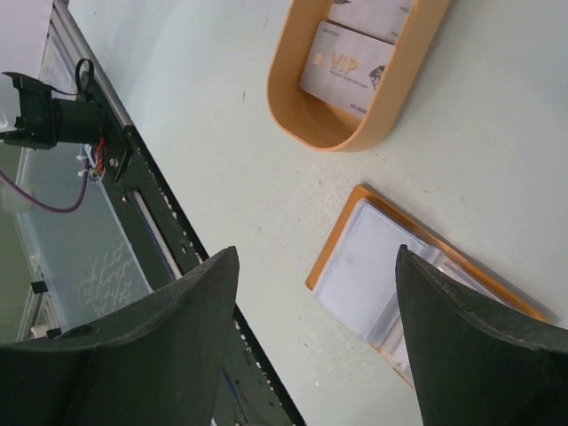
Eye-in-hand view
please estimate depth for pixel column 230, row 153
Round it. about 0.41 meters
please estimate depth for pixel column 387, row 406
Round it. about 0.29 meters
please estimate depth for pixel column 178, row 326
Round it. about 0.09 meters
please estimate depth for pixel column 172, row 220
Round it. about 0.50 meters
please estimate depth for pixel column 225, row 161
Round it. about 0.41 meters
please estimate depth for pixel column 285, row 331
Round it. about 0.37 meters
